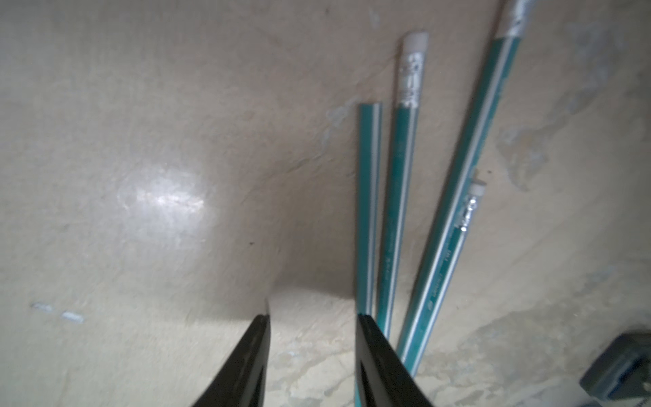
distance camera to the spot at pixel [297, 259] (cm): 8.7
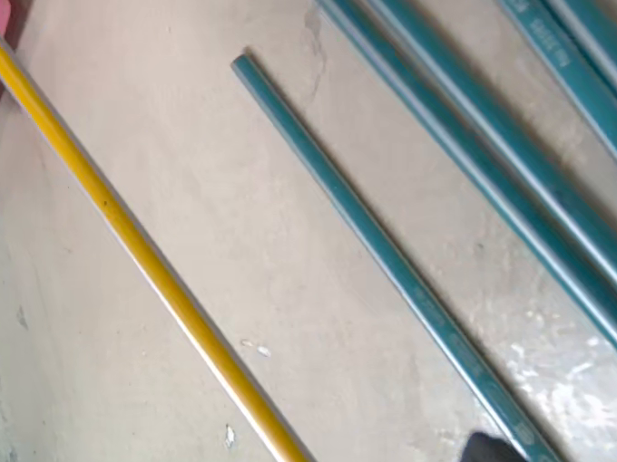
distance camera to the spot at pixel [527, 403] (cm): 18.2
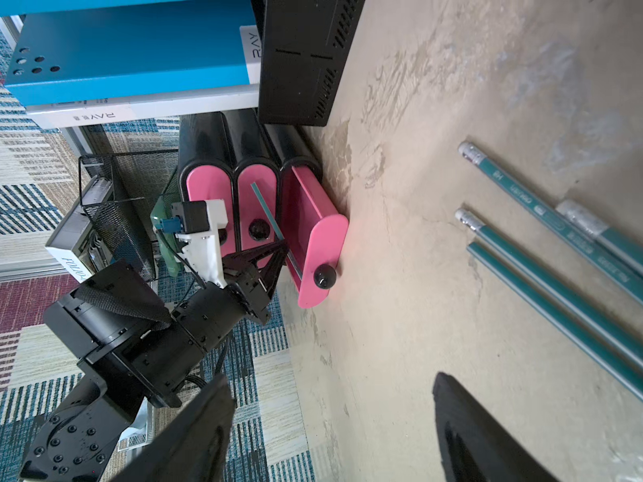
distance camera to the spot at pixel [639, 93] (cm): 9.5
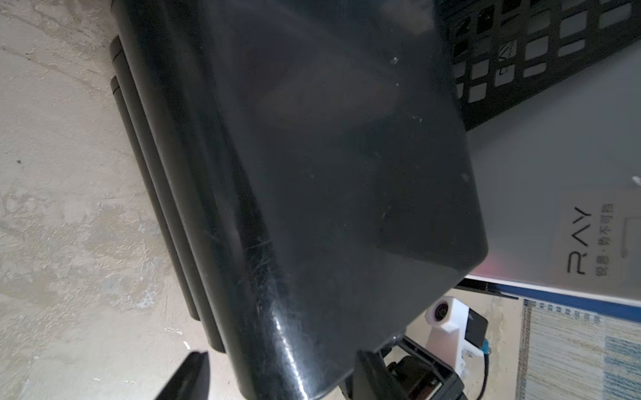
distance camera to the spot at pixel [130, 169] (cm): 25.1
